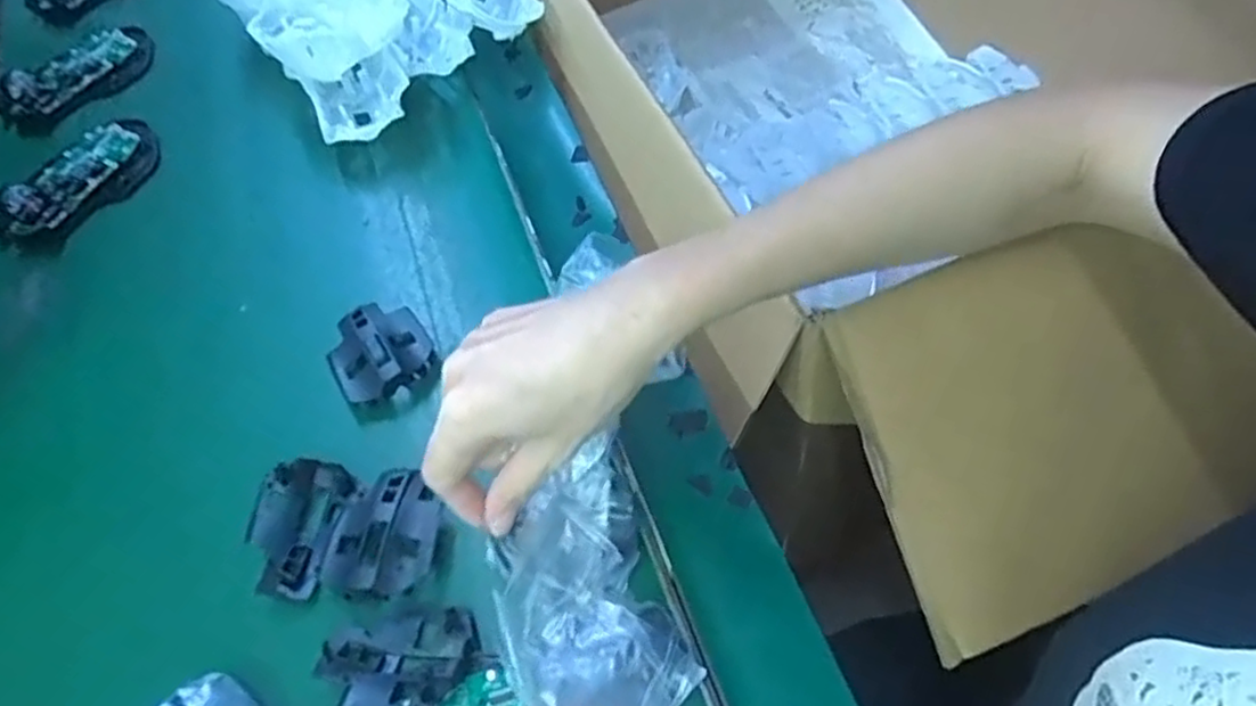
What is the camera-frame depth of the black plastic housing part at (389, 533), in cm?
37.2
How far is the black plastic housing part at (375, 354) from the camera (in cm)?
43.4
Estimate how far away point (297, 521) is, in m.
0.372
